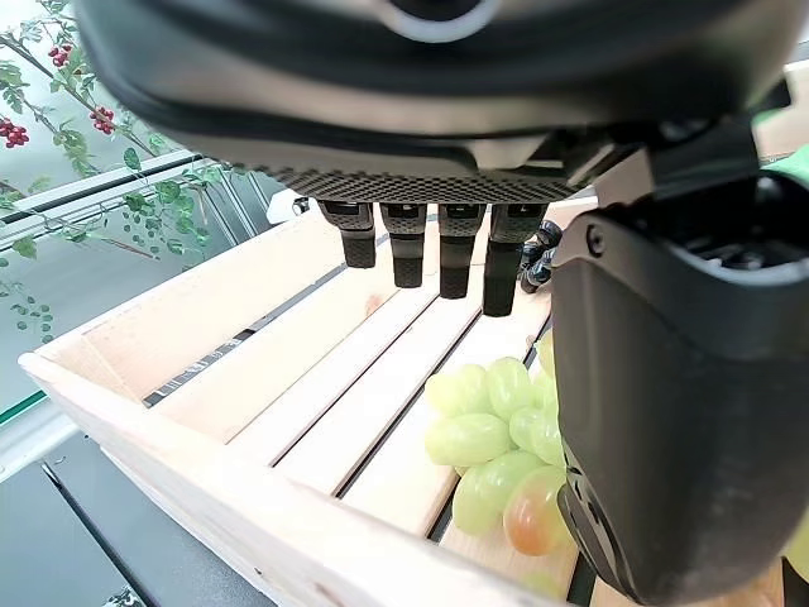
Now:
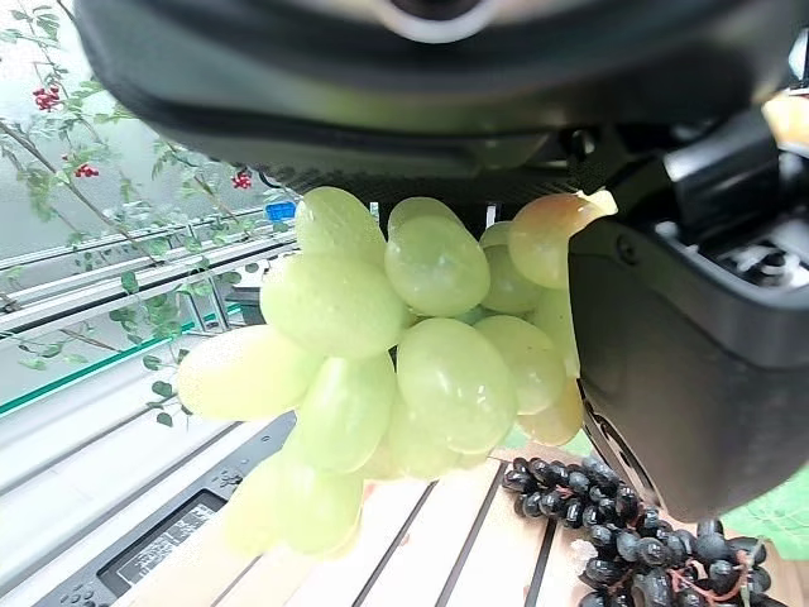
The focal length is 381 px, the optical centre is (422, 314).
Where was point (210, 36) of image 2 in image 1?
on the gripper
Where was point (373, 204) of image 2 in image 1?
moved
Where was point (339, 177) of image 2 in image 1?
on the gripper
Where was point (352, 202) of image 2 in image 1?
moved
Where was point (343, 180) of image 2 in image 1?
on the gripper
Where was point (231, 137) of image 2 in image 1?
on the gripper
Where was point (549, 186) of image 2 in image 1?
on the gripper
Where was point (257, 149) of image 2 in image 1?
on the gripper
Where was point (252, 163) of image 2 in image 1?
on the gripper
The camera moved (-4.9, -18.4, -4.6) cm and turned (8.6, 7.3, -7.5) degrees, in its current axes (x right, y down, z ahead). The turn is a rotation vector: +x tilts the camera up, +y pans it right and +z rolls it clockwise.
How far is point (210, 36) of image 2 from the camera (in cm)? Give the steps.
Match in image 1: it moves with the camera, so can't triangulate
Depth by eye ≈ 4.2 cm
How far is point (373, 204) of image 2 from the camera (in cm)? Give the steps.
Match in image 1: it moved, so can't triangulate
Depth by eye ≈ 10.2 cm
